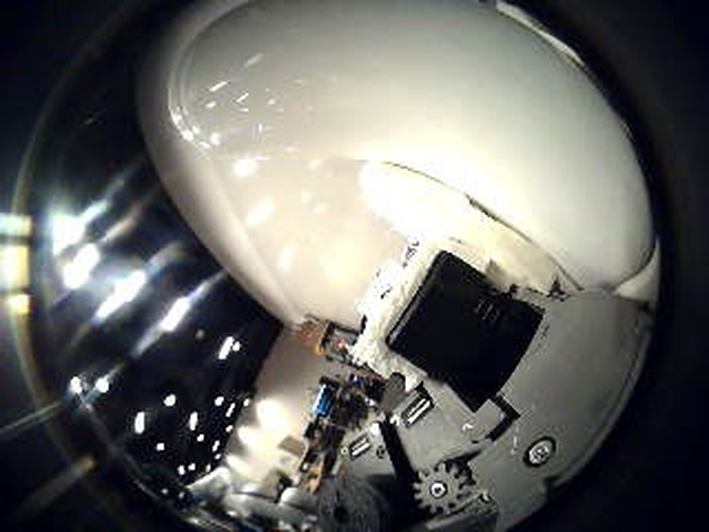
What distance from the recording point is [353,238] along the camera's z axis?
900 millimetres

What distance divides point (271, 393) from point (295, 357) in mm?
1678

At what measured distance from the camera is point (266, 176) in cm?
75.7

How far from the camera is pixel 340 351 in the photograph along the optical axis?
1.63 meters

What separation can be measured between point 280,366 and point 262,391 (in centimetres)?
119.8

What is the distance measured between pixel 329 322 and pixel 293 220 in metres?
1.97

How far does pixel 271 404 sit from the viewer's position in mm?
4466

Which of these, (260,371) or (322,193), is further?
(260,371)

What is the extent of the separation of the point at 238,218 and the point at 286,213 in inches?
24.42

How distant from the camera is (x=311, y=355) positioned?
5.93 metres

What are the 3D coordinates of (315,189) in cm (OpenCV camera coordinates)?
(-16.5, -33.7, 72.6)

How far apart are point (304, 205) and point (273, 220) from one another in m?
0.35

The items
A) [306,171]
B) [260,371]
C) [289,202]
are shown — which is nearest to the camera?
[306,171]

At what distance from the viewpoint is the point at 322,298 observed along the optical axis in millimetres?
1809

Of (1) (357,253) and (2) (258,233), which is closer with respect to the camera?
(1) (357,253)

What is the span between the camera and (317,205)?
2.626 ft

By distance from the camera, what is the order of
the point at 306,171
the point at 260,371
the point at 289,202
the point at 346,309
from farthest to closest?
the point at 260,371
the point at 346,309
the point at 289,202
the point at 306,171

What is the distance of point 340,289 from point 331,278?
6.31 inches

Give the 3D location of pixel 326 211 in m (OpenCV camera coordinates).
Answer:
(-0.125, -0.257, 0.816)

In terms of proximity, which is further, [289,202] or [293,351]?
[293,351]

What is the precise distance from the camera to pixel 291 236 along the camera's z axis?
109.6cm

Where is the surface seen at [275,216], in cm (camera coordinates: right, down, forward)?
(-48.0, -29.8, 99.2)

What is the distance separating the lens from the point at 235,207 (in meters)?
1.10
